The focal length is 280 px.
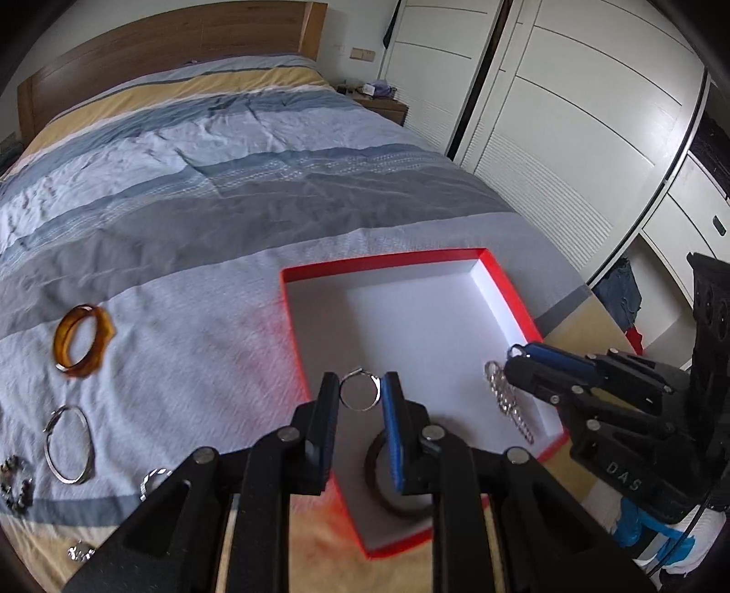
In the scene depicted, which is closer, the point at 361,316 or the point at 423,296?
the point at 361,316

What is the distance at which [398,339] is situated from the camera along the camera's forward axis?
0.768ft

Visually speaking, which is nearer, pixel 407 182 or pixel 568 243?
pixel 407 182

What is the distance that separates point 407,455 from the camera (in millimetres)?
73

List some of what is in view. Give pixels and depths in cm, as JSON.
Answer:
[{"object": "striped bed", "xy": [227, 151], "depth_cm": 39.7}, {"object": "small setting", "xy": [360, 391], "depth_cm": 12.5}]

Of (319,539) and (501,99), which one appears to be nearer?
(319,539)

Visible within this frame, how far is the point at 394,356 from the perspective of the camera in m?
0.224

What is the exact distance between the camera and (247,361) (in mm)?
193

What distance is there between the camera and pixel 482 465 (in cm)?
6.8

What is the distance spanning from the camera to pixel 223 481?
0.210 ft

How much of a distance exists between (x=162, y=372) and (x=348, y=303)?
16.6 cm

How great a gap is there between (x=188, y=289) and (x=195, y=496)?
0.210 metres

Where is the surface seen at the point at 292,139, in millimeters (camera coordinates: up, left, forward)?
(327, 135, 465)

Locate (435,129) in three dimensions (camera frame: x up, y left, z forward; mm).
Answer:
(957, -394, 1250)

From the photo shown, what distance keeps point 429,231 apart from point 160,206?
1.162 feet

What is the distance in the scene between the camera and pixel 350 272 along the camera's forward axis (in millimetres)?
236

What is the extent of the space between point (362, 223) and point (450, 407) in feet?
0.703

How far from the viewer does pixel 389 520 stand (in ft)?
0.485
